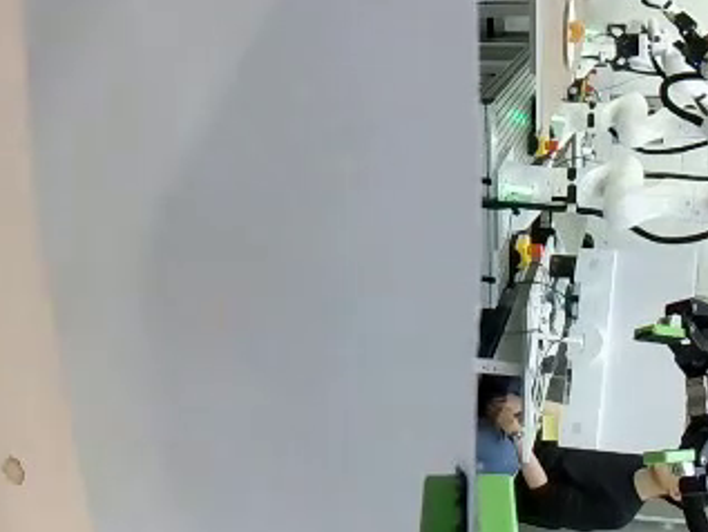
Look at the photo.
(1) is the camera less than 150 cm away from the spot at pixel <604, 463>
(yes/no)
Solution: no
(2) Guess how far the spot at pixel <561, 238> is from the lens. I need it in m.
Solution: approximately 2.590 m
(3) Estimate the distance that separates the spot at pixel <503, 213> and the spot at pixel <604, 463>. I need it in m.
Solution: approximately 0.880 m
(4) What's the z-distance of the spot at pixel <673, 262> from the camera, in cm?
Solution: approximately 231.4 cm
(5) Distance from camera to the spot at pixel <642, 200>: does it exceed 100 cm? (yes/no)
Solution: yes
